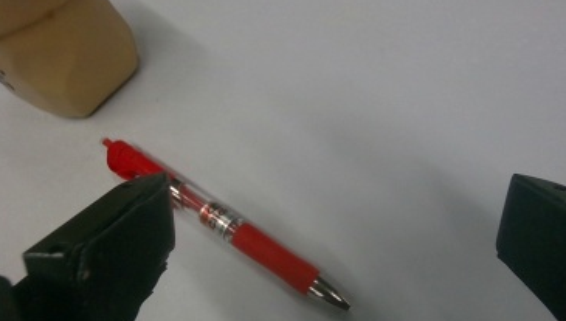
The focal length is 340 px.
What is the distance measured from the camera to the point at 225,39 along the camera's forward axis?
0.220 metres

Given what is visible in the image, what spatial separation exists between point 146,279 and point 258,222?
0.080m

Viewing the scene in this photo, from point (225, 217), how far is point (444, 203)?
0.096 metres

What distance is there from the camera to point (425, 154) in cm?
15.8

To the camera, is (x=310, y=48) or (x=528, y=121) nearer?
(x=528, y=121)

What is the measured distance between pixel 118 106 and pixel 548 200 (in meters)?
0.207

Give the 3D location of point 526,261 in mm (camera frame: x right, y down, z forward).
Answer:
(59, 24, 78)

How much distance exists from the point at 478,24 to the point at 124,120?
0.215 meters

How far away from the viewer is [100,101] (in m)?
0.198

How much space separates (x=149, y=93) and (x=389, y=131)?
140 millimetres

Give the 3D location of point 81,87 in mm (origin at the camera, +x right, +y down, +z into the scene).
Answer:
(-106, -39, 184)

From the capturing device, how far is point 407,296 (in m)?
0.129

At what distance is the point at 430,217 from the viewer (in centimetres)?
14.3

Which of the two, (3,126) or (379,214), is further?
(3,126)

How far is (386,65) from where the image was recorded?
0.621ft

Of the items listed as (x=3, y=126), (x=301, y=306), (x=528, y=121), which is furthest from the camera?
(x=3, y=126)

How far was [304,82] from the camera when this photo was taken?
0.192m

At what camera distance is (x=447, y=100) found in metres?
0.172

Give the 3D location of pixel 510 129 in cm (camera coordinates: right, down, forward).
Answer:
(11.2, -1.5, 15.8)

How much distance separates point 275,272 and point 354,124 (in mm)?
84

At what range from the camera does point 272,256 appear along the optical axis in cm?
13.6

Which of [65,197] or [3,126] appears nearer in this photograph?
[65,197]

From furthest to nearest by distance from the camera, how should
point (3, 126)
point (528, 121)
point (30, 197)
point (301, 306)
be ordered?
point (3, 126) > point (30, 197) > point (528, 121) > point (301, 306)
